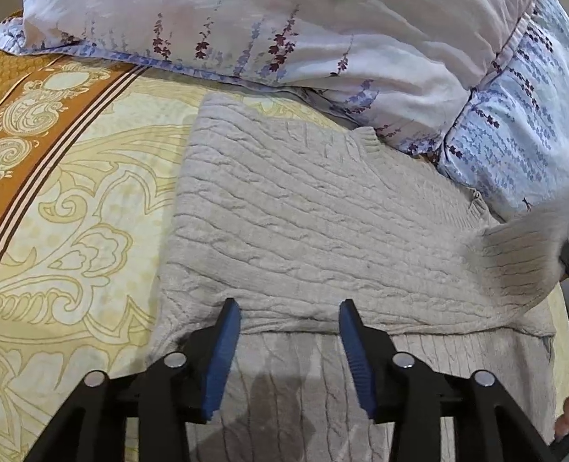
distance from camera to the spot at x=90, y=251?
=> 11.4 cm
If you stretched a string from the spot at x=256, y=49 straight to the spot at x=422, y=80, how long would it be?
=> 16.0 cm
Give me the depth of the spot at x=184, y=274.
=> 11.5 cm
Who is nearer to the camera, the spot at x=422, y=80 or the spot at x=256, y=49?
=> The spot at x=256, y=49
Compared with the spot at x=186, y=419, is the spot at x=430, y=242 closer to the camera? True or false?
=> False
Depth to the spot at x=275, y=36, please.
=> 18.7 cm
Measure how far the spot at x=90, y=251 and the spot at x=184, y=274 are from each other.
=> 5.3 cm
I'm wondering how far the spot at x=186, y=419 is from the spot at x=430, y=242.
=> 21.9 cm
